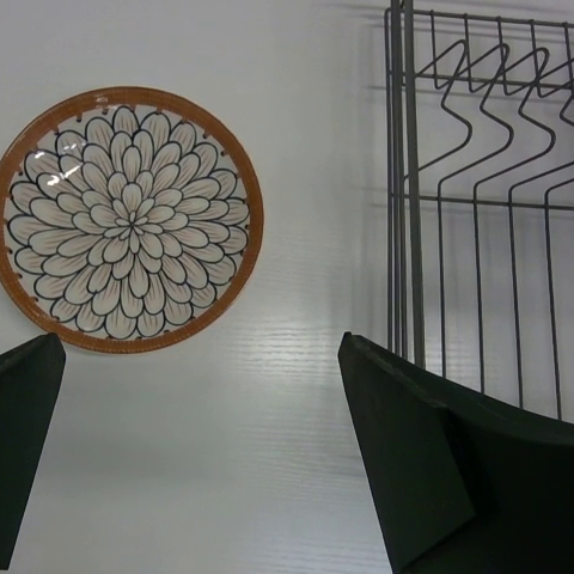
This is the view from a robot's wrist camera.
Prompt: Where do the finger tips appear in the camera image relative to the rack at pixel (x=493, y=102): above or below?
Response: below

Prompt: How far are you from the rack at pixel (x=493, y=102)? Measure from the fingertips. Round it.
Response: about 40 centimeters

